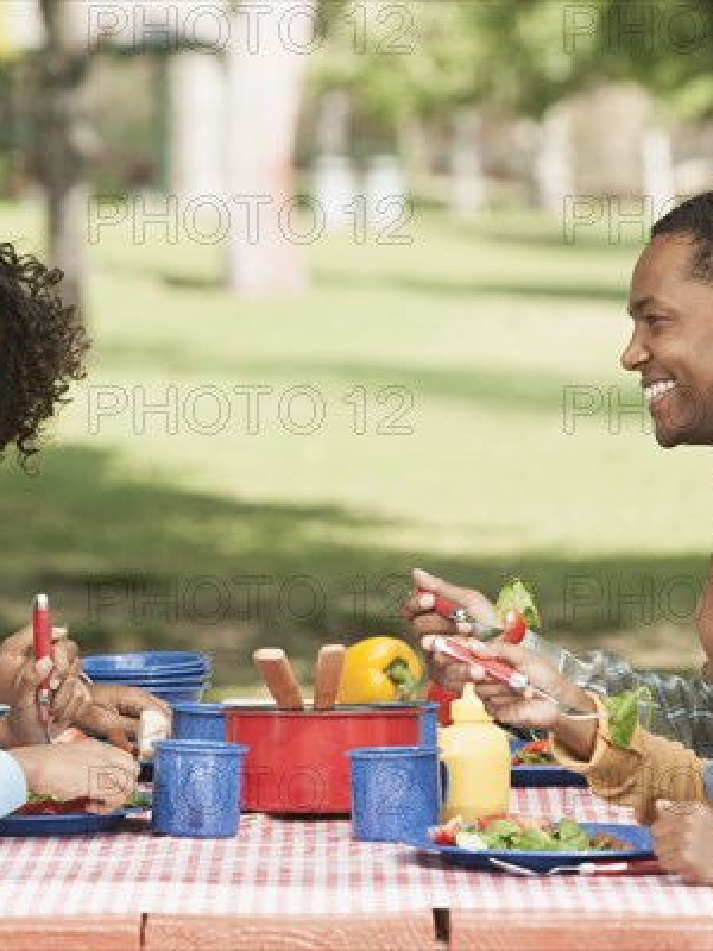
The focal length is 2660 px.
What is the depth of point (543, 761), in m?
4.520
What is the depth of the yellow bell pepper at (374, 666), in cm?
443.8
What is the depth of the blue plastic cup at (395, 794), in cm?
379.9
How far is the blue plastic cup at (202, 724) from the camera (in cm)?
412.9
